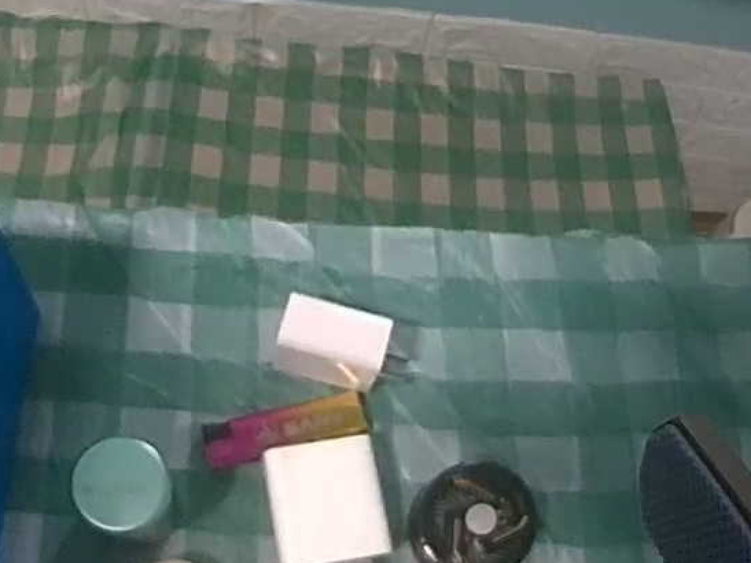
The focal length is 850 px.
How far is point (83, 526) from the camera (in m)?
0.38
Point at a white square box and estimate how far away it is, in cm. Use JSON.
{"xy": [326, 503], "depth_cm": 36.5}
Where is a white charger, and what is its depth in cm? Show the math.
Location: (331, 335)
Edges: (278, 329), (386, 360)
Size in pixels = √((386 - 278)² + (360 - 329)²) = 112 px
Real size ≈ 5.2 cm
Depth = focal length × real size / size in pixels = 850 × 5.2 / 112 = 39.5 cm
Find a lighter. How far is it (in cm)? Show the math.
Location: (290, 437)
Edges: (202, 451), (364, 408)
Size in pixels = √((364 - 202)² + (451 - 408)²) = 168 px
Real size ≈ 8.2 cm
Depth = focal length × real size / size in pixels = 850 × 8.2 / 168 = 41.5 cm
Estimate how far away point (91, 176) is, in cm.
85.1
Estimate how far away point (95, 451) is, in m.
0.34
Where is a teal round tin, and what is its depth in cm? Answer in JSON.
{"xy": [117, 485], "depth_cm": 33.1}
